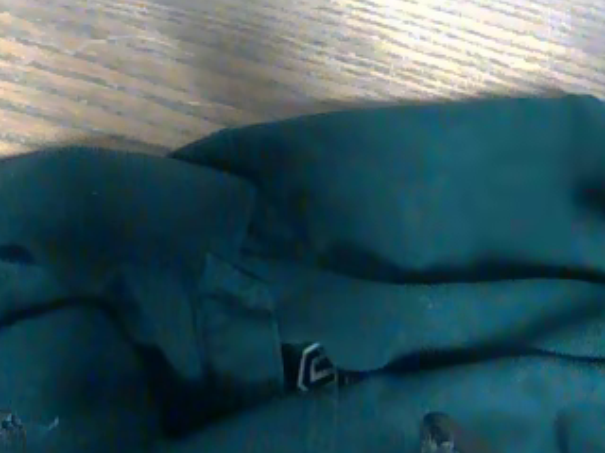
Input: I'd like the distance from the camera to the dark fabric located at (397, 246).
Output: Around 23.2 cm
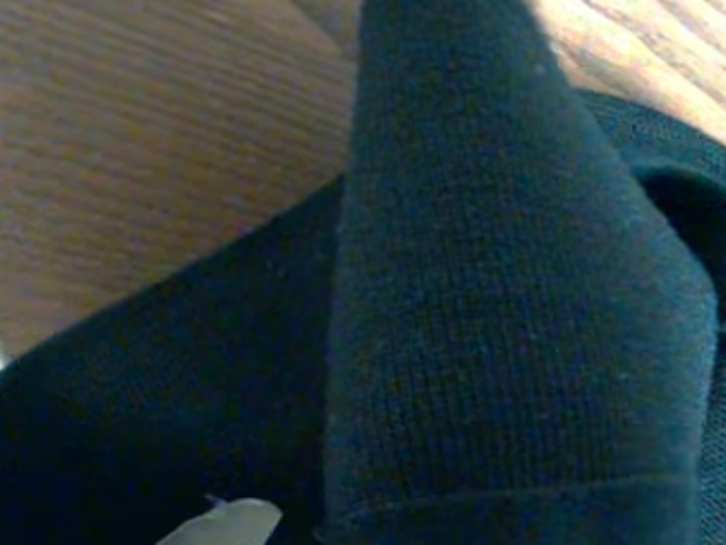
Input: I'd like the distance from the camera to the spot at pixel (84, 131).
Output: Around 15.7 cm
